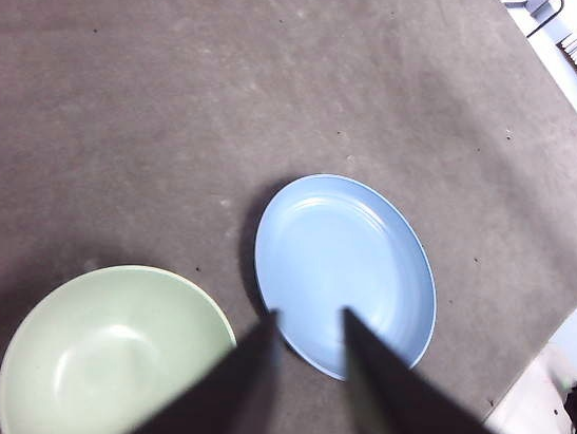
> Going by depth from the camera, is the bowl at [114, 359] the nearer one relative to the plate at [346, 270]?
yep
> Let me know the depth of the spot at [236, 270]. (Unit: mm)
413 millimeters
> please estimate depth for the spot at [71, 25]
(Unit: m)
0.437 meters
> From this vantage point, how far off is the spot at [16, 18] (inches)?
16.3 inches
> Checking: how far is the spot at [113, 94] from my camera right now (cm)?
42.8 centimeters
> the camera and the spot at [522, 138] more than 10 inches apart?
yep
